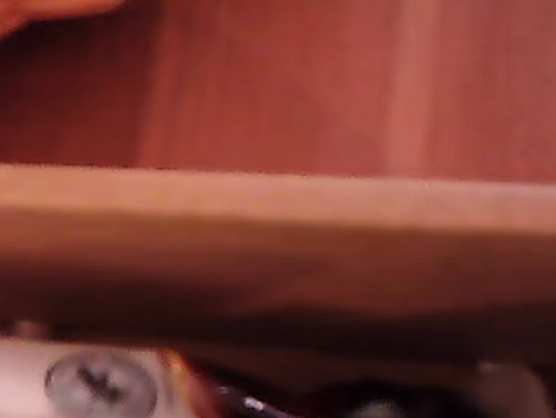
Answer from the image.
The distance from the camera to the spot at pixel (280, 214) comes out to 10 cm.
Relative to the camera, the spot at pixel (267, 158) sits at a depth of 17 cm.
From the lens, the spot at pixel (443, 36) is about 18 cm away.
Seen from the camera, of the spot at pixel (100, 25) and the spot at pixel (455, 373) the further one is the spot at pixel (100, 25).
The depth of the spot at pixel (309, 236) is 11 cm.
